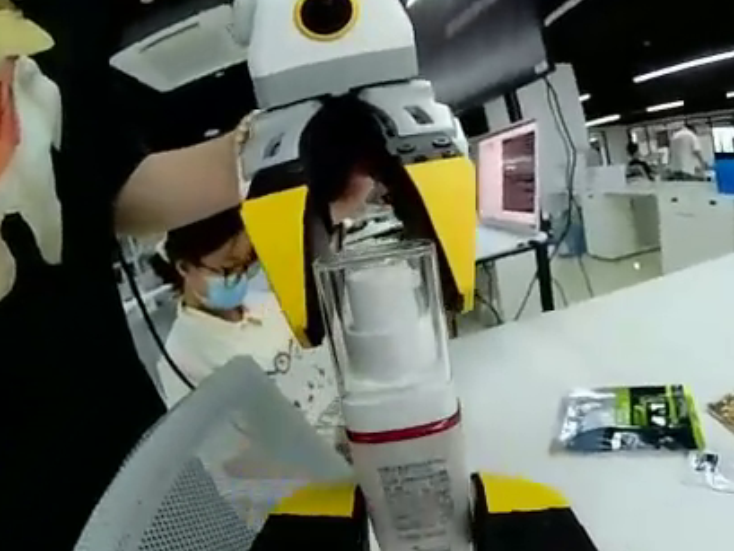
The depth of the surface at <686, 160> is 313.6 centimetres.
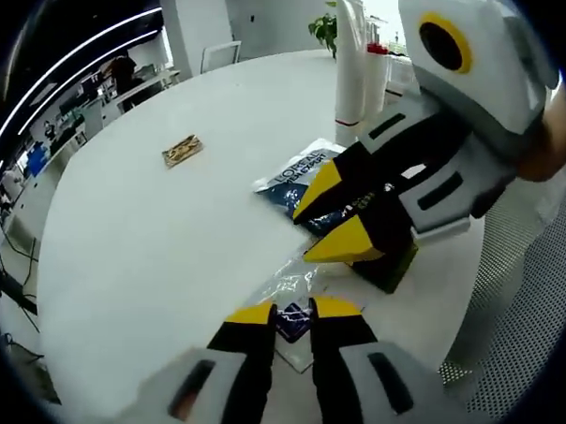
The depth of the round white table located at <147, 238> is 17.1 centimetres.
